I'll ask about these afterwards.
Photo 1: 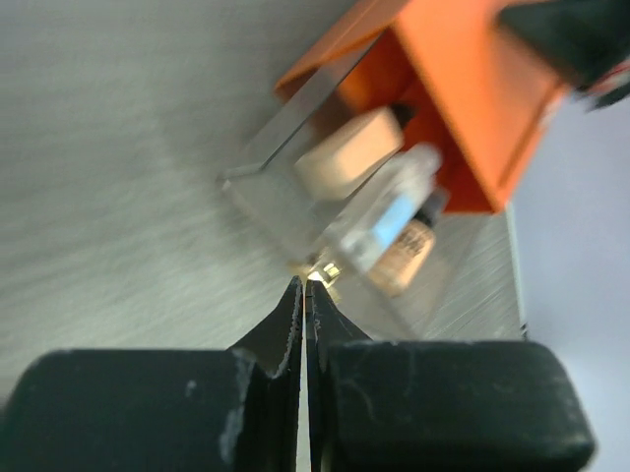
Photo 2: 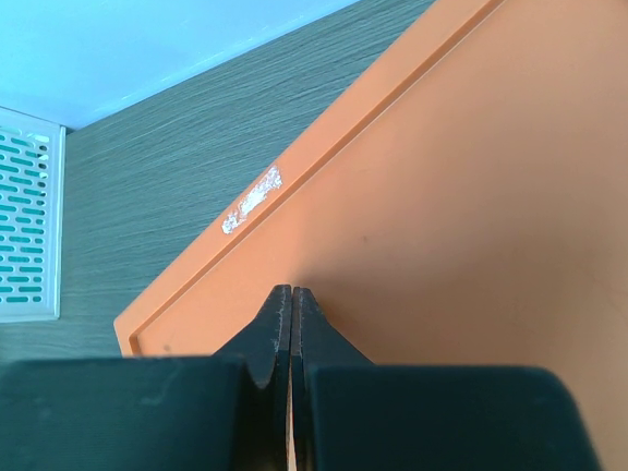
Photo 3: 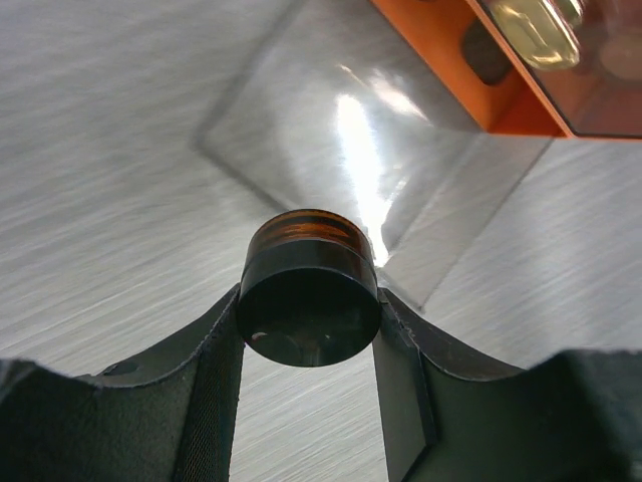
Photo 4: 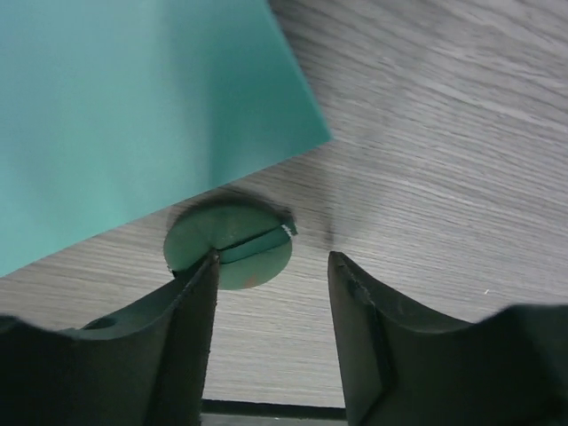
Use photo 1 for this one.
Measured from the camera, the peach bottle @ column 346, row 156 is 253mm away.
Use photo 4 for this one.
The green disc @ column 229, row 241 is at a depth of 136mm.
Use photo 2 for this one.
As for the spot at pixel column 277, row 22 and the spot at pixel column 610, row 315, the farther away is the spot at pixel column 277, row 22.
